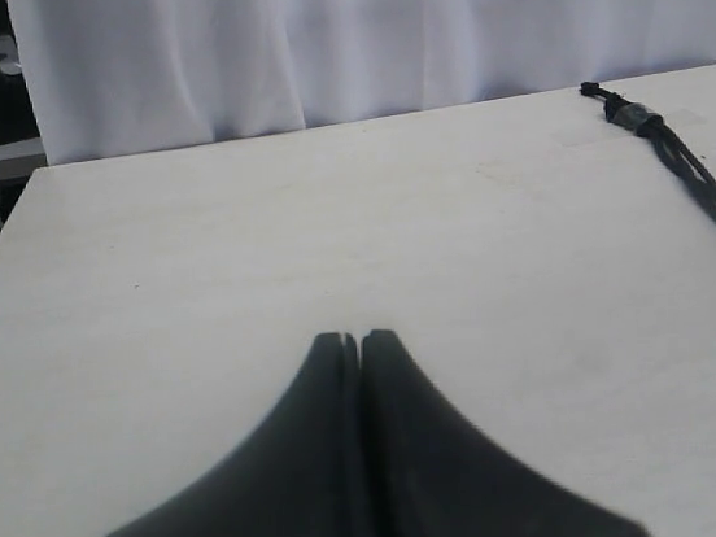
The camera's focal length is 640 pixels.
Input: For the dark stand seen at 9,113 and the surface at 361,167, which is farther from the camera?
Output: dark stand seen at 9,113
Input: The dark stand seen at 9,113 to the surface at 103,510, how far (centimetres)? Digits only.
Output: 61.5
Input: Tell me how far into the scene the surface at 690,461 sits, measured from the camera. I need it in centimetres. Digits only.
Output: 31.1
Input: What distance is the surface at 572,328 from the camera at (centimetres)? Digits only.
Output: 39.0
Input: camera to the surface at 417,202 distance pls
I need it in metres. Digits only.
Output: 0.528
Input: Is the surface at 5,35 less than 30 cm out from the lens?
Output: no
